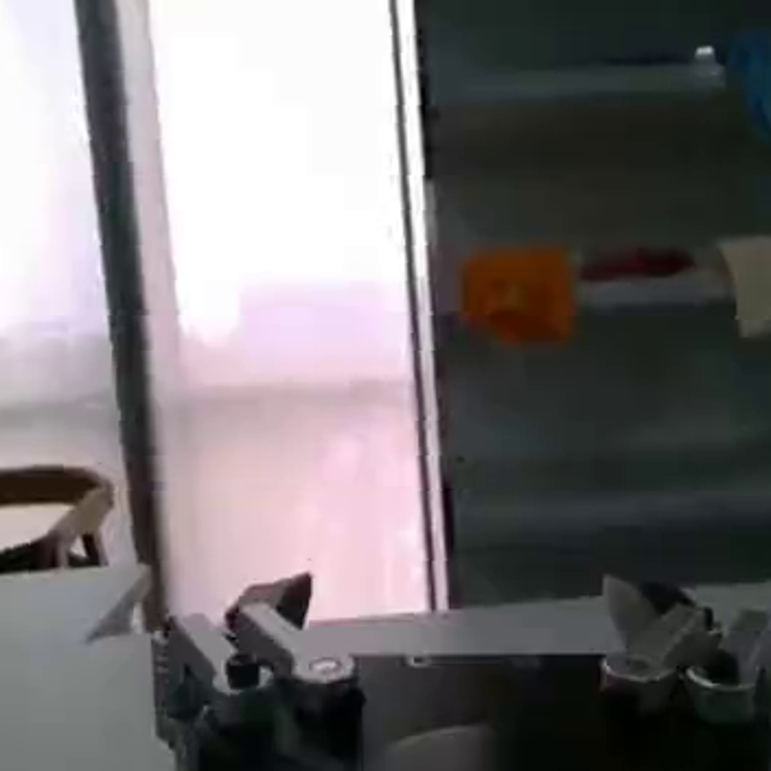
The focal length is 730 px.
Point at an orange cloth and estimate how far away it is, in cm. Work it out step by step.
Pixel: (518, 281)
Opposite edges: (463, 295), (572, 295)
Span in the image = 572 − 463 = 109 px
Real span ≈ 17.6 cm
Distance = focal length × real span ÷ span in the image = 730 × 17.6 ÷ 109 = 117.9 cm
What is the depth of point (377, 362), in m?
1.745
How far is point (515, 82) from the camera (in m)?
1.192
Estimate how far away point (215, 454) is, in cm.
178.3
